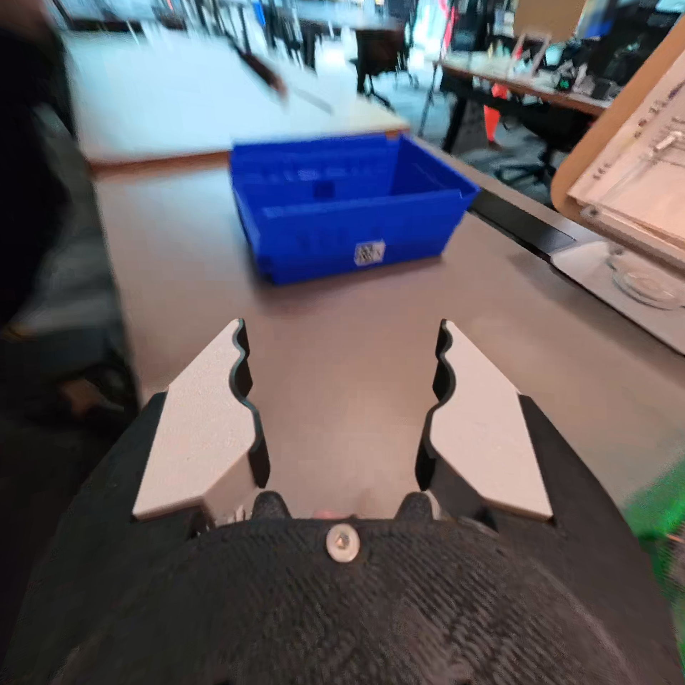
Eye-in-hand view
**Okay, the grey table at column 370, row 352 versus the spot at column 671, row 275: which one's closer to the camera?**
The grey table at column 370, row 352.

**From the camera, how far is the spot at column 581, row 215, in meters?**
0.354 meters.

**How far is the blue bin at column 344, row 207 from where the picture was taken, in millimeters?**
315 millimeters.

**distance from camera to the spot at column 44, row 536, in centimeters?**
19.3 centimeters.

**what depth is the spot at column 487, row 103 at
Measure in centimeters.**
162.8 centimeters.

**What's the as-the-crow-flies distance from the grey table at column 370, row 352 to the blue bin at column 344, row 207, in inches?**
6.4 inches.

